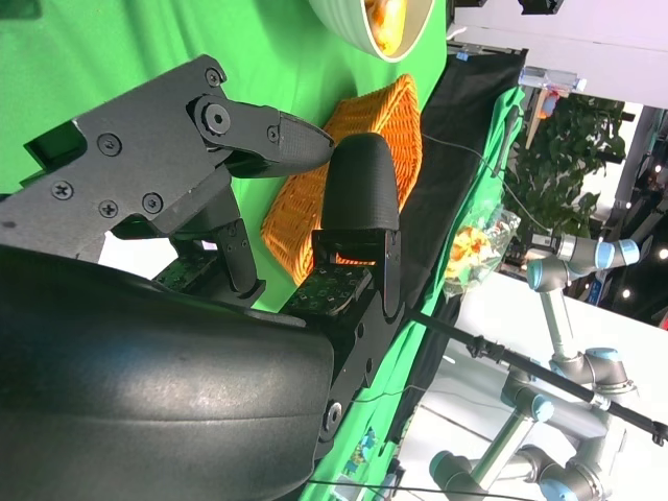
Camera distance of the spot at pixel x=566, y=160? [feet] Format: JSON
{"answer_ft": 14.1}
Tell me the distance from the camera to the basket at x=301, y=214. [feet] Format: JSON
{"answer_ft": 1.4}
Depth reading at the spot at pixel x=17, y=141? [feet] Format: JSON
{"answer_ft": 0.7}
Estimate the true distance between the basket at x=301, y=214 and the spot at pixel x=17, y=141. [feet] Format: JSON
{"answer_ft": 0.8}
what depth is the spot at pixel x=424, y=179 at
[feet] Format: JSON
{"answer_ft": 3.6}
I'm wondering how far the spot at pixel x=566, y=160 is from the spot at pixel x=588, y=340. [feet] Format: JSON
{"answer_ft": 10.2}
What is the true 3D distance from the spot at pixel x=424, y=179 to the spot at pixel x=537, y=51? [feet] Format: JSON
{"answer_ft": 7.8}
